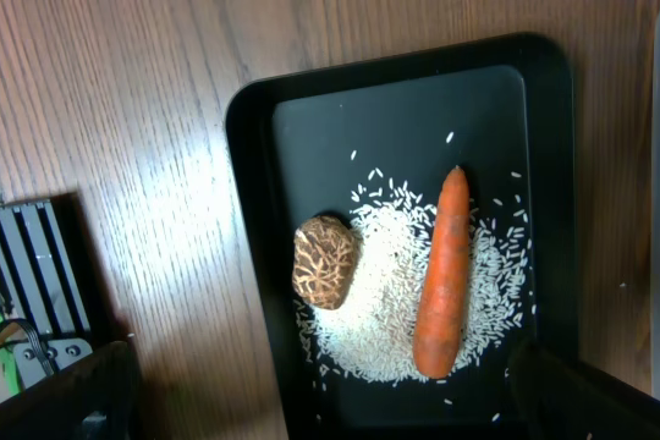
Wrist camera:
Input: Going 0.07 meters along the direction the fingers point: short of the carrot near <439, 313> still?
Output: yes
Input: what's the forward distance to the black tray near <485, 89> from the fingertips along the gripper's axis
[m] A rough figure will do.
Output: 0.18 meters
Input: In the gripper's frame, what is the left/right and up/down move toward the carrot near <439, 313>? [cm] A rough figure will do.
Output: 7 centimeters right; 9 centimeters down
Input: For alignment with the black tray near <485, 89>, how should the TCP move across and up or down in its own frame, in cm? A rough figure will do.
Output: 10 centimeters right; 4 centimeters up
